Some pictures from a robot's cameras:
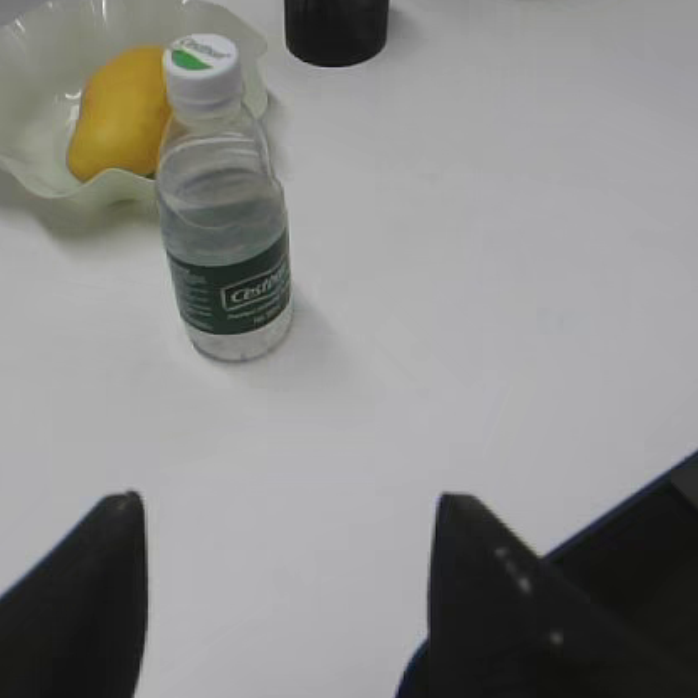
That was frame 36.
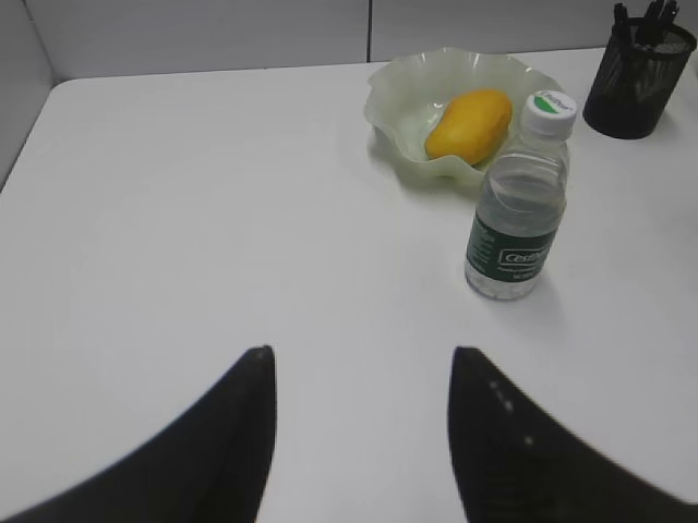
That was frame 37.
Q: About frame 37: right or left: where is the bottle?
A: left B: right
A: B
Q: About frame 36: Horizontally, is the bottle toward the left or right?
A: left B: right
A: A
